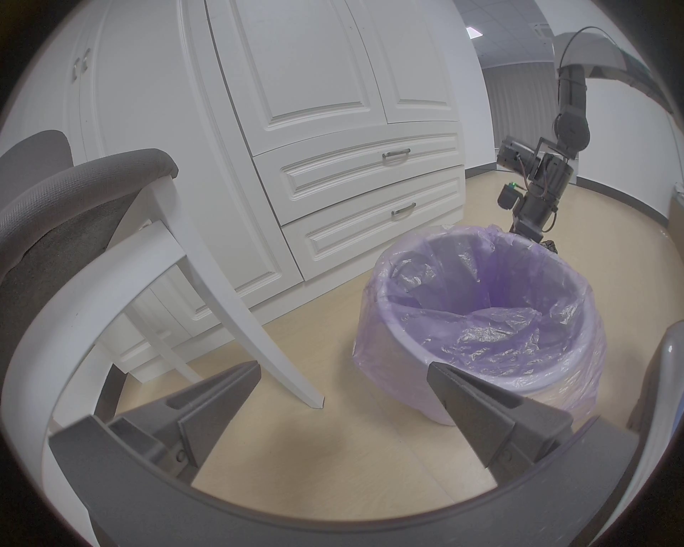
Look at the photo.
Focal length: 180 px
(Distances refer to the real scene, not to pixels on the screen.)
* **point x=461, y=269 to point x=259, y=157 dist:** 46.6 cm
* **point x=355, y=395 depth value:** 32.1 cm
* **point x=259, y=157 camera range:** 36.2 cm
* **viewer distance to point x=214, y=307:** 14.9 cm
* **larger camera distance point x=333, y=115 or point x=361, y=396:** point x=333, y=115
* **farther item, point x=234, y=264 vs point x=461, y=269:** point x=234, y=264
* **Euclidean distance point x=214, y=307 to point x=361, y=396:** 30.7 cm
